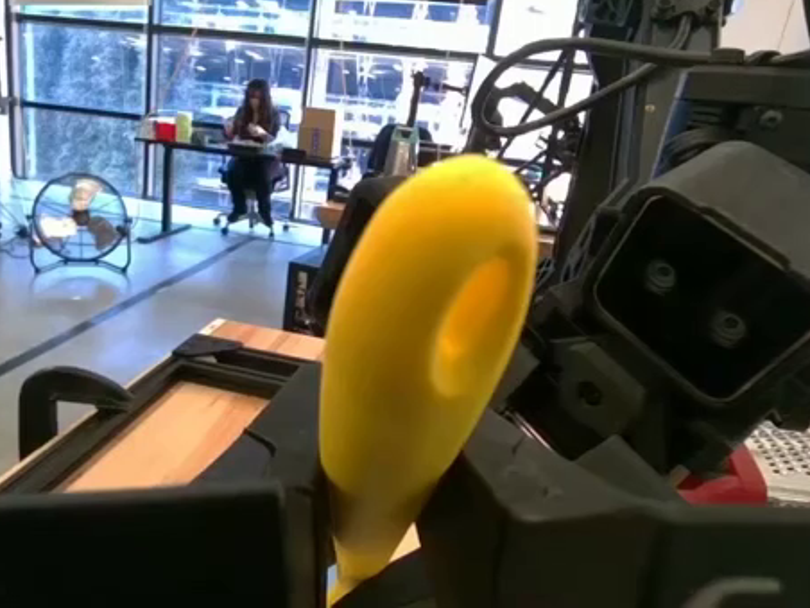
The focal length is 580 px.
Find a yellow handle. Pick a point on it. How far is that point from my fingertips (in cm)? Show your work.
Where the fingertips would meet: pixel (378, 393), depth ≈ 11.0 cm
Yellow handle: pixel (353, 535), depth ≈ 8.2 cm
Forward = object depth − fingertip depth = 8.2 − 11.0 = -2.8 cm
Right of the fingertips ≈ -0.6 cm
Down from the fingertips ≈ 1.5 cm
Distance = √(forward² + right² + down²) = √((-2.8)² + (-0.6)² + 1.5²) = 3.2 cm
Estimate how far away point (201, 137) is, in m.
3.94
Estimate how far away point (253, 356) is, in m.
0.66
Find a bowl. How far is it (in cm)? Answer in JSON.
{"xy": [438, 312], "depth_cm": 6.0}
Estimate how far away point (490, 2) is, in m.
3.92
